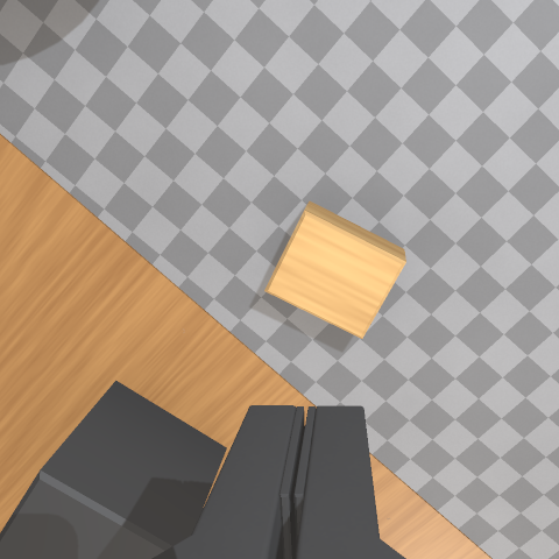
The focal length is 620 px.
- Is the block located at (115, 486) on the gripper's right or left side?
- From what I can see, left.
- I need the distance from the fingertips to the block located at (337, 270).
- 9.7 cm, roughly.
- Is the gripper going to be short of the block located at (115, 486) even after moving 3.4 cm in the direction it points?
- yes
